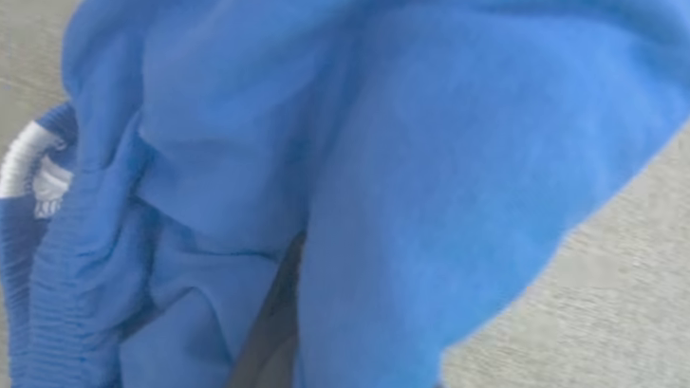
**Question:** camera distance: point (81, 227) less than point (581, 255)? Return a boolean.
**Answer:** True

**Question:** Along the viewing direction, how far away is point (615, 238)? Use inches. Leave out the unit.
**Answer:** 7.1

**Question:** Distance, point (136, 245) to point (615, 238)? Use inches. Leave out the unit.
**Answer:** 6.6

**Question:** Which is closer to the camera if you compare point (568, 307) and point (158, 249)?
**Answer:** point (158, 249)

